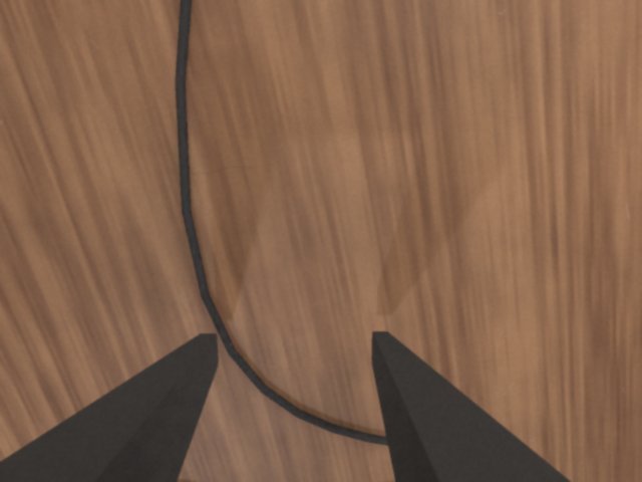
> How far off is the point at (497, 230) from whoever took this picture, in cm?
16.5 centimetres
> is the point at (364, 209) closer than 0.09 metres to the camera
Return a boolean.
False
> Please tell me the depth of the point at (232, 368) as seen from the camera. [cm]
17.9 centimetres
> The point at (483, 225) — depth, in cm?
16.5 centimetres
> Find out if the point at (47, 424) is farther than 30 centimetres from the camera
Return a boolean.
False
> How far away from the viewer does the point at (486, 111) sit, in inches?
6.0 inches
